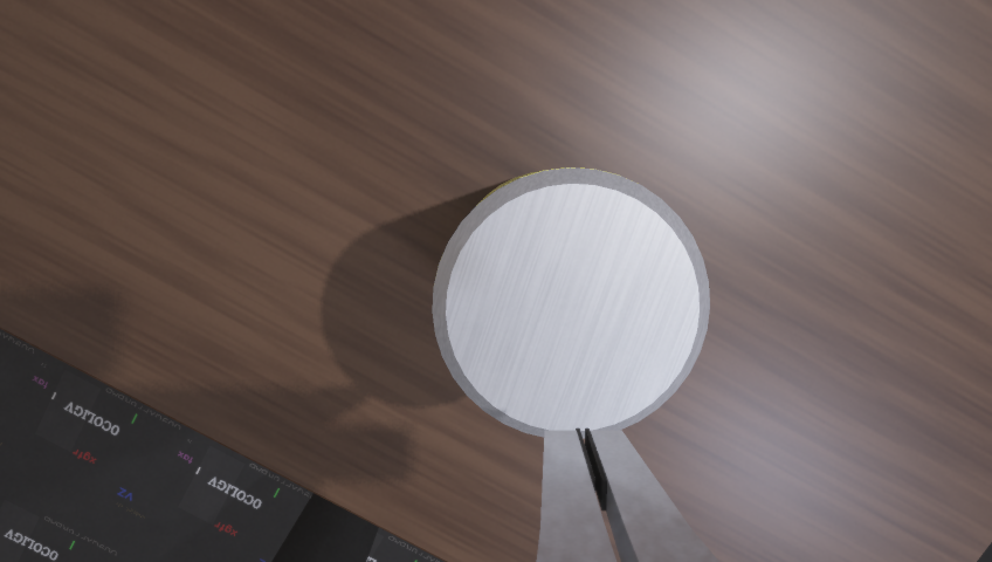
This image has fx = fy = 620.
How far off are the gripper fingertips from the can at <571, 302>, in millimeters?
45 millimeters
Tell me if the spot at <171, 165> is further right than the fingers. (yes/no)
no
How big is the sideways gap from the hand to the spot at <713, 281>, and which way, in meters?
right 0.074 meters
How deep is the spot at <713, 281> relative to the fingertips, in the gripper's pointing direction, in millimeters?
150 millimeters
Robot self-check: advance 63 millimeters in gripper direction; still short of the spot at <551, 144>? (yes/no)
yes
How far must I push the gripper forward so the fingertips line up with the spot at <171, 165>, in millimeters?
147 millimeters
